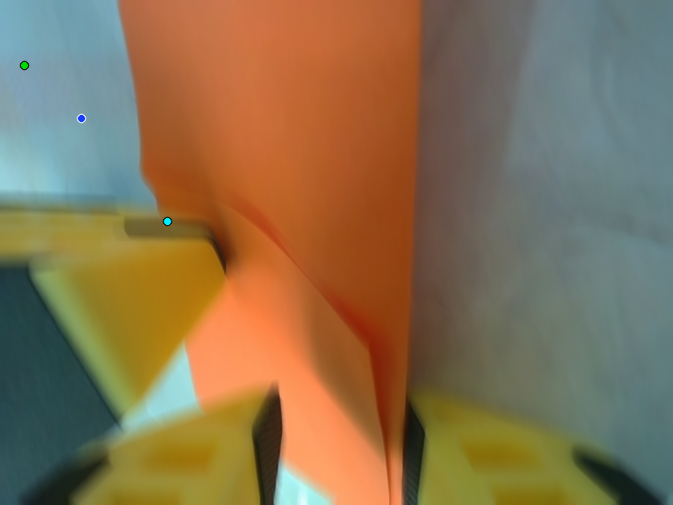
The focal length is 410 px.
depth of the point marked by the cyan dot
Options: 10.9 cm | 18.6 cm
10.9 cm
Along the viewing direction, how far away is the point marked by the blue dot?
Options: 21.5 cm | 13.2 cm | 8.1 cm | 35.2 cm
13.2 cm
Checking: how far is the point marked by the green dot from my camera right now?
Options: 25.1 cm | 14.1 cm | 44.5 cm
14.1 cm
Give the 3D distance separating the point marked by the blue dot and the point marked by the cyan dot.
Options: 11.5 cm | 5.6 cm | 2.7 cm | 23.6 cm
5.6 cm
